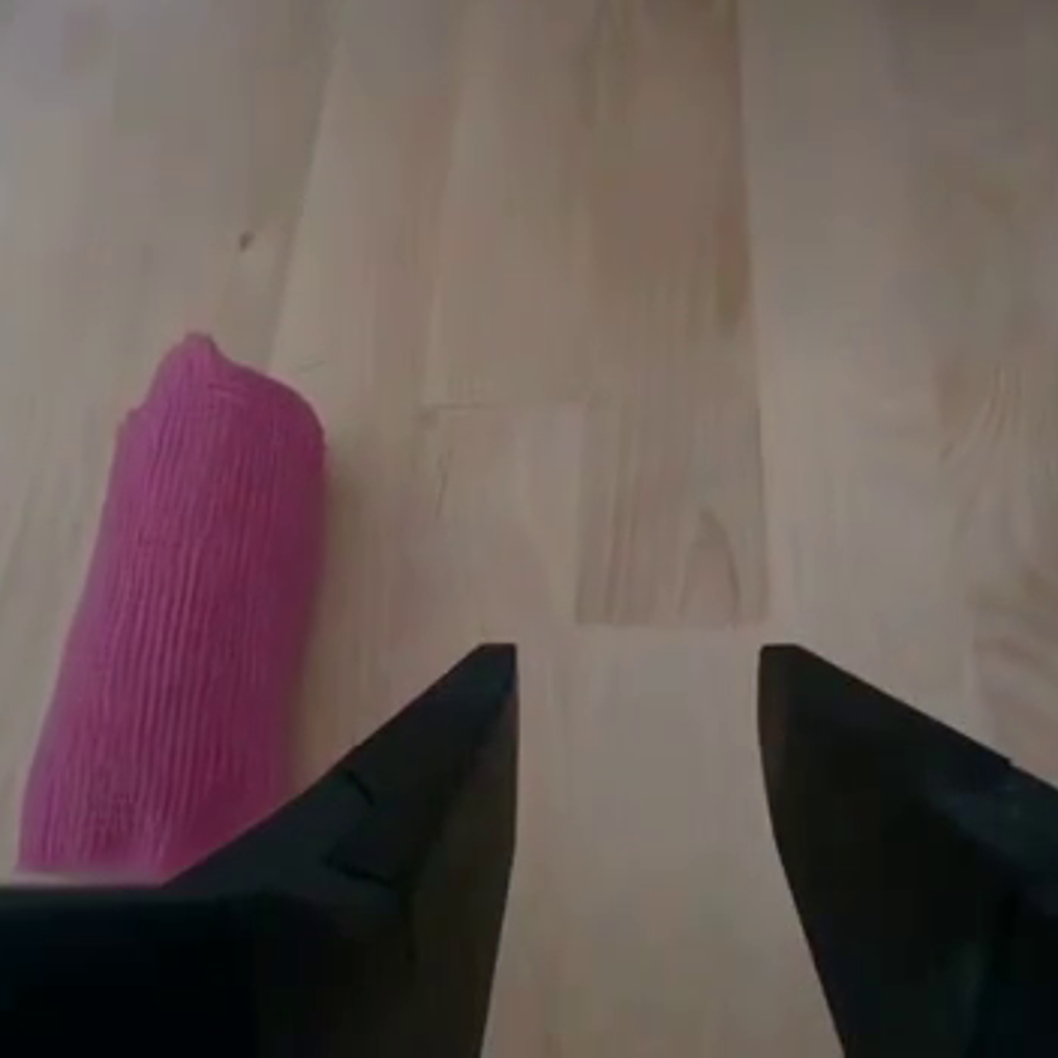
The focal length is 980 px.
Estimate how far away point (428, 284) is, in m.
0.273
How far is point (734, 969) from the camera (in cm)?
18.8
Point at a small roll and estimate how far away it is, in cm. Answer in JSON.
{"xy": [160, 773], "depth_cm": 18.4}
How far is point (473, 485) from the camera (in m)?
0.243
